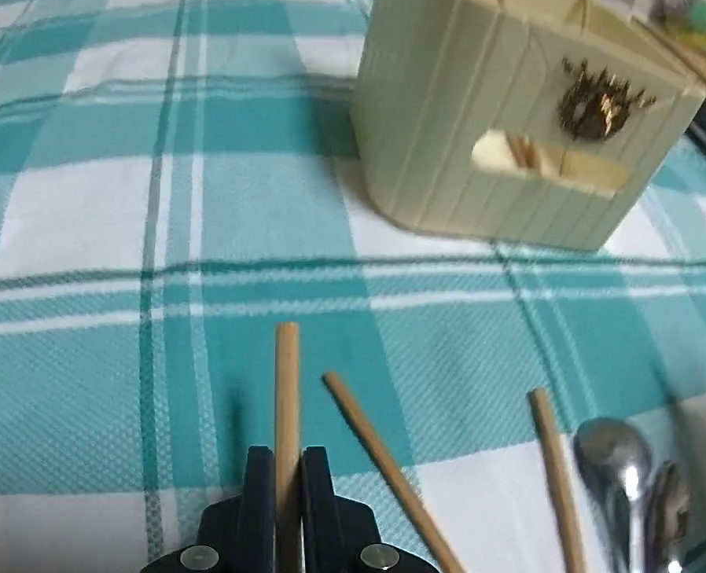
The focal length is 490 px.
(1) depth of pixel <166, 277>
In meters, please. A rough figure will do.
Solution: 0.20 m
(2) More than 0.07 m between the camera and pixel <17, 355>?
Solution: Yes
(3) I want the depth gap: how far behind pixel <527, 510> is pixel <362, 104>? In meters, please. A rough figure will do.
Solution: 0.10 m
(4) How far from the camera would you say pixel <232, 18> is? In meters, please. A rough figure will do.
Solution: 0.38 m
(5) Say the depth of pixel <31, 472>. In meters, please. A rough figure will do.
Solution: 0.13 m
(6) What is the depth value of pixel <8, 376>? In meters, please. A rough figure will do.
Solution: 0.15 m
